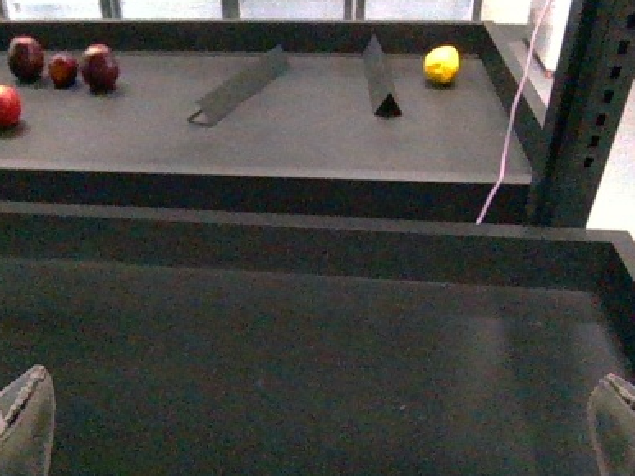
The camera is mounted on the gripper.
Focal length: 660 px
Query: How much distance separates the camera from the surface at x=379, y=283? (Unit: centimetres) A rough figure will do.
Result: 78 centimetres
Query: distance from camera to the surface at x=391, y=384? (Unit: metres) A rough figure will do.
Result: 0.65 metres
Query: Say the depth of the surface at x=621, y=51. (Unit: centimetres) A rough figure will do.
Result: 68 centimetres
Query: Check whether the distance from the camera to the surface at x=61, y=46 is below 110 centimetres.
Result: no
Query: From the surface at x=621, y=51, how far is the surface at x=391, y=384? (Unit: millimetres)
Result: 405 millimetres
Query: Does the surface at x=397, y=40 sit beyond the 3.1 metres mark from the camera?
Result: no
